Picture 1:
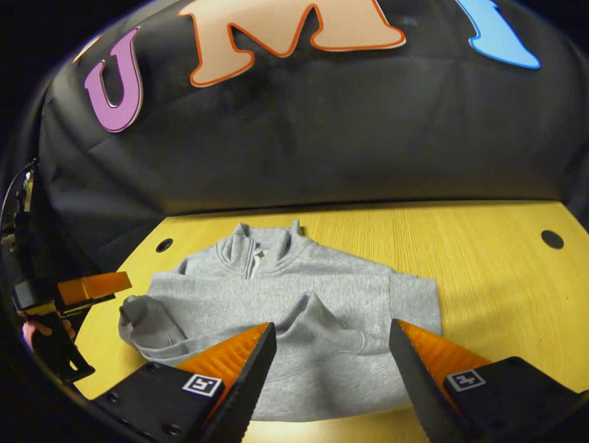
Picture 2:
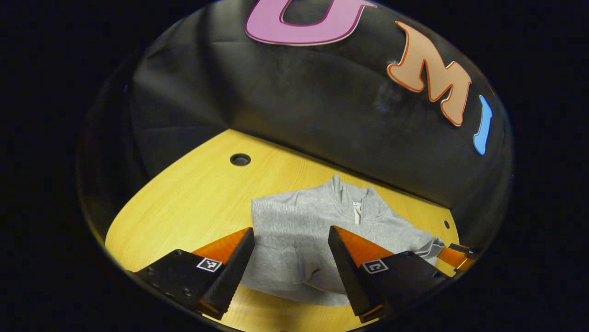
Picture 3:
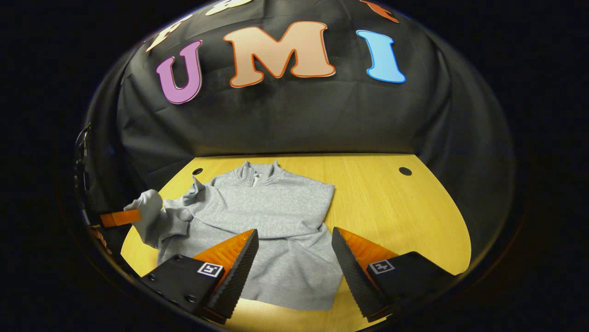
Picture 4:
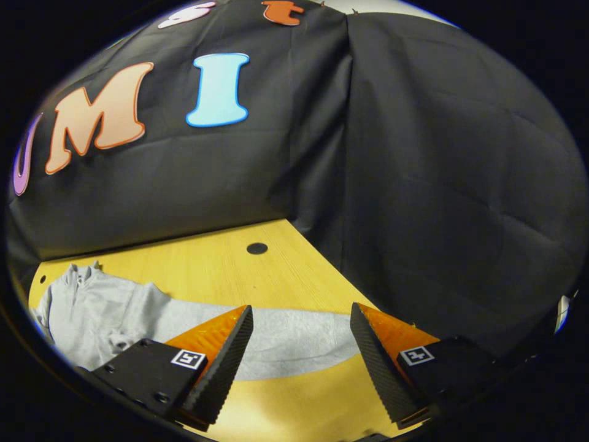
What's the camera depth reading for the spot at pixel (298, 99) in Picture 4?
56.3 cm

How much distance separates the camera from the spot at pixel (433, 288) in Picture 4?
52.7 cm

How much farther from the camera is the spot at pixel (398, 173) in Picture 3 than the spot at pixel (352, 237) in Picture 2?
31.3 cm

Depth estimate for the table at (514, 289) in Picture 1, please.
18.1 cm

